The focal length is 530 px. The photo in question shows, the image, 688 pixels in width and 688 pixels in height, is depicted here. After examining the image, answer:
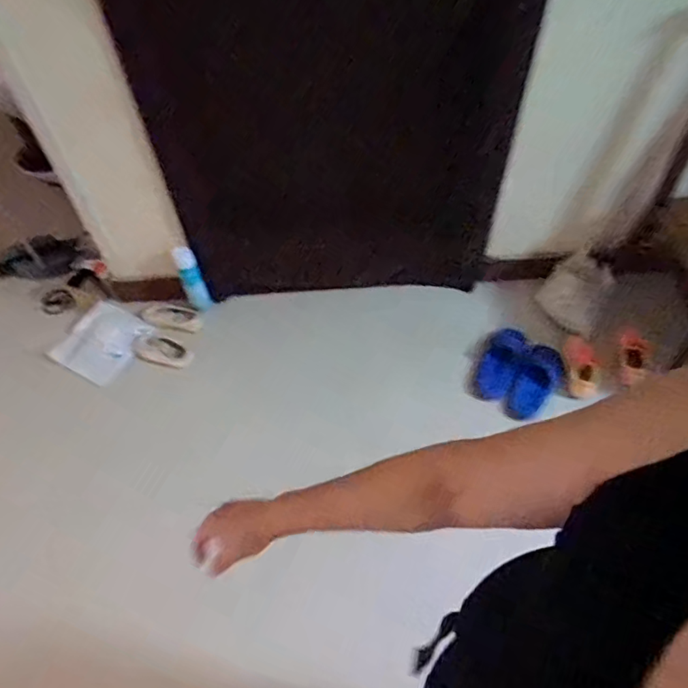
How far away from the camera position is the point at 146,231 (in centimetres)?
186.2

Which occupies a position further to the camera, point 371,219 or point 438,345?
point 438,345

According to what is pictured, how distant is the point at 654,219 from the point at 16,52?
1834 millimetres

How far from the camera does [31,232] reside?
7.015 ft

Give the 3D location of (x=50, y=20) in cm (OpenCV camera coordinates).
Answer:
(-73.2, -80.6, 133.0)

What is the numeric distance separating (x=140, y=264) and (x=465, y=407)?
143.4 cm

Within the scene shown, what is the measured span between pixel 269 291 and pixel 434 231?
0.667m

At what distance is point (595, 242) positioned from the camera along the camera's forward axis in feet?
5.800

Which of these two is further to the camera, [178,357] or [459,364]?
[459,364]

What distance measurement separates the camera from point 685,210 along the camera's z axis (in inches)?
62.80

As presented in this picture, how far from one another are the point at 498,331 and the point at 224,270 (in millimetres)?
1022

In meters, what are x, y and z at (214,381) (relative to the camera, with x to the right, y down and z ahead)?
(-0.539, 0.157, 2.218)

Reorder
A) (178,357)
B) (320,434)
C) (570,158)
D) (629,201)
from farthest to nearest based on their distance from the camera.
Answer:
(320,434) > (178,357) > (629,201) > (570,158)

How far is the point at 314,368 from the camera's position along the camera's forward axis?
2.286 meters

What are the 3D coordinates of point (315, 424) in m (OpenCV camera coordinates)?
(-0.129, 0.367, 2.432)

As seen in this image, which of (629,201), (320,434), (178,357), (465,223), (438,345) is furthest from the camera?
(320,434)

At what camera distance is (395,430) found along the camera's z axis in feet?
7.988

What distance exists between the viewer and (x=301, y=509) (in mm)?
562

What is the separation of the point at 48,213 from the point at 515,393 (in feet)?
6.185

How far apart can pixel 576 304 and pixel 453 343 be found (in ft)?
1.582

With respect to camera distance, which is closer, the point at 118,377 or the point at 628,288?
the point at 628,288

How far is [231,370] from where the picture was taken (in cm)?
222.2

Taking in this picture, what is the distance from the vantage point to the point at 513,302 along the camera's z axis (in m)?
1.938
